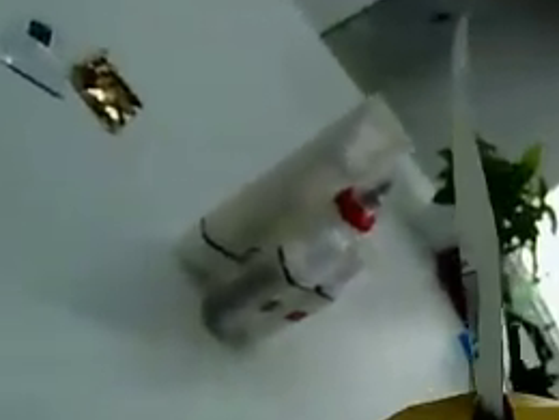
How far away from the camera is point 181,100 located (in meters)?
0.448

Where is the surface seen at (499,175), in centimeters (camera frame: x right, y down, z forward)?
(54.0, -8.6, 102.7)

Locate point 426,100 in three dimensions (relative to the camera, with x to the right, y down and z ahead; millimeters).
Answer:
(961, -740, 2875)

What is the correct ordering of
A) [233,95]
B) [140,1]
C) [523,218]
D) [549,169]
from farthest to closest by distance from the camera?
[549,169]
[523,218]
[233,95]
[140,1]

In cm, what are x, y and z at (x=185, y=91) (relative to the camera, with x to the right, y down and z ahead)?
(-10.5, -11.7, 46.3)

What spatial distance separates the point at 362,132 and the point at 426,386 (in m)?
0.462

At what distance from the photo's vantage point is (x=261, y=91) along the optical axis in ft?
2.135

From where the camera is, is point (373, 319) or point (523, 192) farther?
point (523, 192)

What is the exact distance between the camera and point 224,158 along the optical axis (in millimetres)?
472

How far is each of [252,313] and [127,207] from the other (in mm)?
113

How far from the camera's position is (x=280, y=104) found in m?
0.696

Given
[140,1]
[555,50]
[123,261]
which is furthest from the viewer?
[555,50]

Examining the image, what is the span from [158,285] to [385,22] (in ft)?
11.401

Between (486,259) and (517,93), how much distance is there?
2.932 m

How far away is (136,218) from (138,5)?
253mm

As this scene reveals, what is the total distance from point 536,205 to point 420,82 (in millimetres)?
2179

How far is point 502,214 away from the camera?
1005 millimetres

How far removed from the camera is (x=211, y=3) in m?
0.630

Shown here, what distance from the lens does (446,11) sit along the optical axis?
307.1 cm

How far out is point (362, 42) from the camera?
3377 millimetres

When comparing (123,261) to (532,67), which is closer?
(123,261)

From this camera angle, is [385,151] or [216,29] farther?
[216,29]

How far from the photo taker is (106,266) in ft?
0.888
